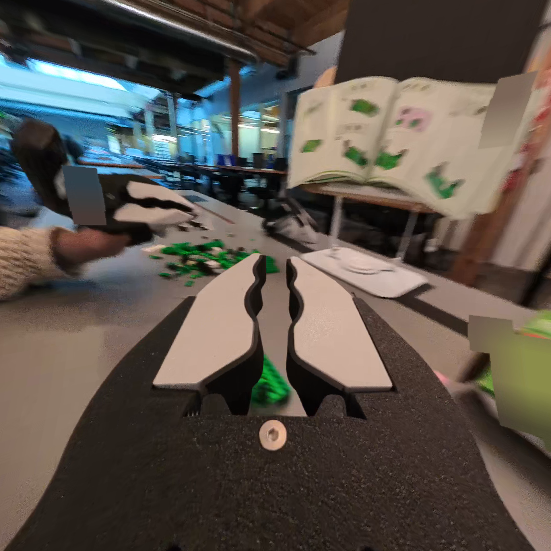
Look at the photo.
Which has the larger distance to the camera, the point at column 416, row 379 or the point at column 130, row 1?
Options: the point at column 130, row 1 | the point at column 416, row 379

the point at column 130, row 1

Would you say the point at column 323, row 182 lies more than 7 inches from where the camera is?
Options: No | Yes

Yes

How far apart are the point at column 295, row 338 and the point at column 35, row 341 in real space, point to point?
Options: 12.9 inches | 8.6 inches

12.9 inches

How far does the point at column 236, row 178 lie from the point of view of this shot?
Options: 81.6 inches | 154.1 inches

154.1 inches

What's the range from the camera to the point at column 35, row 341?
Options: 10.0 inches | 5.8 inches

10.0 inches

